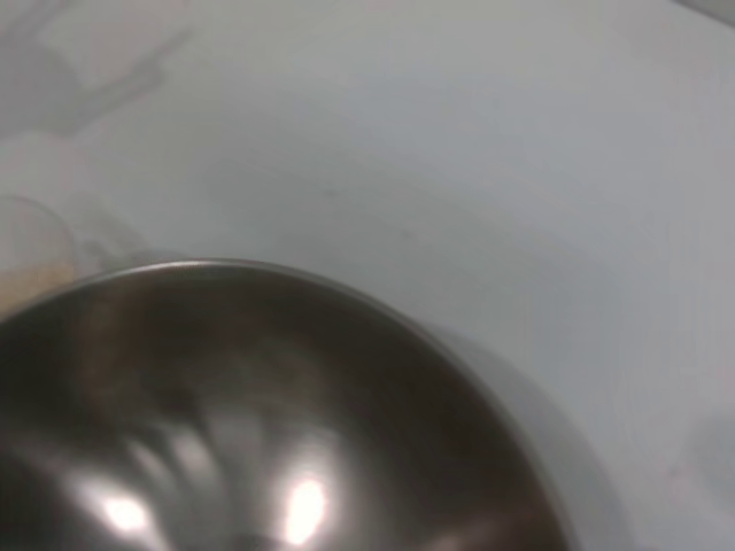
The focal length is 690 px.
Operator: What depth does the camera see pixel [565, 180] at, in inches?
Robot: 12.4 in.
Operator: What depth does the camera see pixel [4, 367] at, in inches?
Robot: 10.5 in.
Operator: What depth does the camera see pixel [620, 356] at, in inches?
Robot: 11.0 in.
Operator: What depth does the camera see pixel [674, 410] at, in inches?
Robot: 10.6 in.
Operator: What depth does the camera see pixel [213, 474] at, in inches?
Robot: 10.9 in.
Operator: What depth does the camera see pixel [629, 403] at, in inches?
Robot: 10.7 in.
